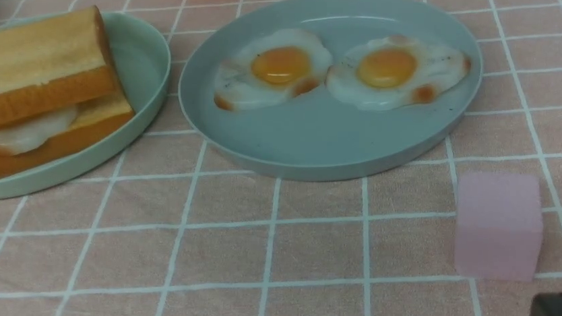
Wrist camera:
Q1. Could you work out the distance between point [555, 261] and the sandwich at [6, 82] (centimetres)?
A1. 30.7 cm

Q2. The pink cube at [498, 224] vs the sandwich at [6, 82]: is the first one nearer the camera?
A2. Yes

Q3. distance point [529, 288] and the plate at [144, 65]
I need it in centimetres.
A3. 29.4 cm

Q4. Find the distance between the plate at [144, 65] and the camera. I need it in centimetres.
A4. 43.5 cm

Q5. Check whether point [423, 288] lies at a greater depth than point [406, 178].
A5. No

